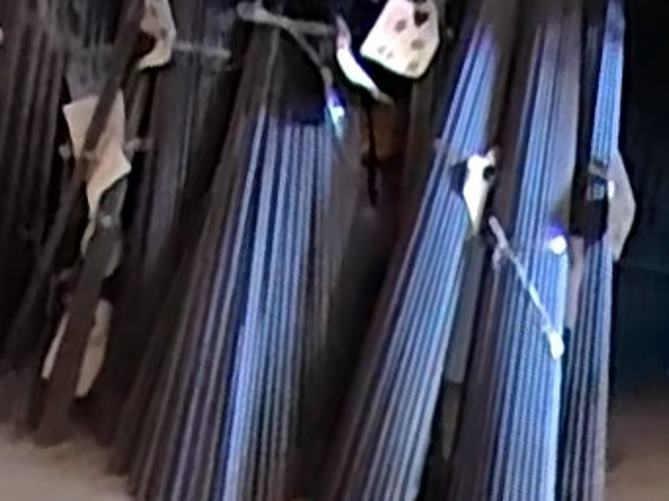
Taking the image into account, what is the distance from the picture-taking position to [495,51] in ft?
4.916

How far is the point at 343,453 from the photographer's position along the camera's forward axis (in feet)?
4.777

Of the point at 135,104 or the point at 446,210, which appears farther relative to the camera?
the point at 135,104

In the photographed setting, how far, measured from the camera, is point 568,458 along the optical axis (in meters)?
1.458

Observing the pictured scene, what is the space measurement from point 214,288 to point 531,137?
39.4 cm

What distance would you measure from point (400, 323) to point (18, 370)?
0.506 m

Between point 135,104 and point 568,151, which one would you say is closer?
point 568,151

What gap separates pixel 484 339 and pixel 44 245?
1.830 feet

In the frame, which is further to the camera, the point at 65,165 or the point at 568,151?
the point at 65,165

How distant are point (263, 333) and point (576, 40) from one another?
1.544 ft

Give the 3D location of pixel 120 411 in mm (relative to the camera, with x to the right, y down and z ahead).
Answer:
(-245, 185, 1588)

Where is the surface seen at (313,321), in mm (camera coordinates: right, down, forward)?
(-24, 81, 1585)

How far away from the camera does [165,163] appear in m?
1.634

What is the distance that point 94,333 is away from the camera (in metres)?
1.608

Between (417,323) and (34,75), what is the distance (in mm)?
654

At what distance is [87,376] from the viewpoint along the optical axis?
166.7cm

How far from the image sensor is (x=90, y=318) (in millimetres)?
1585

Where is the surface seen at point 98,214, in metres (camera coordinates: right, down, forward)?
(-0.272, -0.042, 1.599)

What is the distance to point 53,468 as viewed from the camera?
1.536 metres

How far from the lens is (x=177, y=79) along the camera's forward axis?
5.235 ft

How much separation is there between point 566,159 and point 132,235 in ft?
1.660
